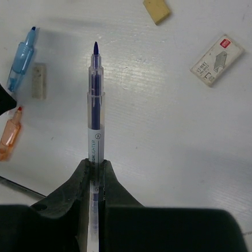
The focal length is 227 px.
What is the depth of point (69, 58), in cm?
34.8
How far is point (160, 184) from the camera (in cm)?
32.7
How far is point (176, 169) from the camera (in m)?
0.32
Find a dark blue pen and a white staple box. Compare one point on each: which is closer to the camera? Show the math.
Dark blue pen: pixel (95, 103), depth ≈ 12.4 cm
White staple box: pixel (217, 59), depth ≈ 26.3 cm
Comparison: 12.4 < 26.3
Answer: dark blue pen
